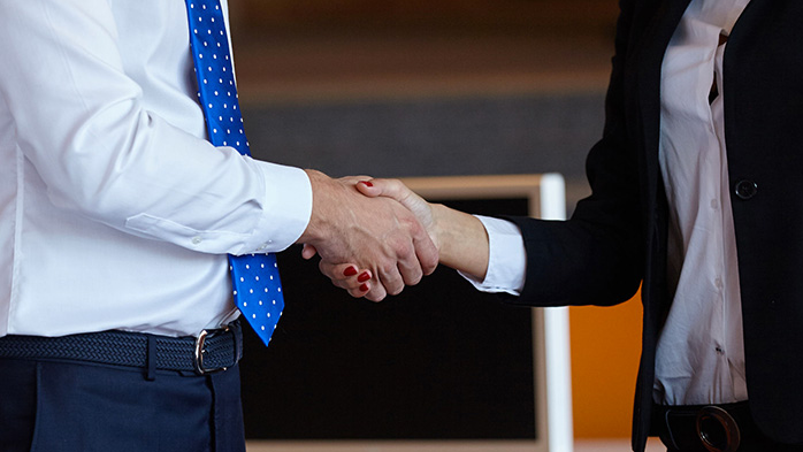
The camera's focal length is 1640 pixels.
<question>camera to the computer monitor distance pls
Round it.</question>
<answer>I'd estimate 2.3 meters.</answer>
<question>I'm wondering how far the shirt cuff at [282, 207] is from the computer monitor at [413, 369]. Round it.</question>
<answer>It comes to 0.6 meters.</answer>
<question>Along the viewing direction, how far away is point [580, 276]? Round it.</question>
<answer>I'd say 2.0 meters.</answer>
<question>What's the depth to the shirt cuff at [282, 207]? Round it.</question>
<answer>The shirt cuff at [282, 207] sits about 1.7 meters away.</answer>
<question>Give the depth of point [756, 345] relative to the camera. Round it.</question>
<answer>It's roughly 1.7 meters from the lens.</answer>
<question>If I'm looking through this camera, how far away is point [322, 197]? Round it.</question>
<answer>Approximately 1.8 meters.</answer>
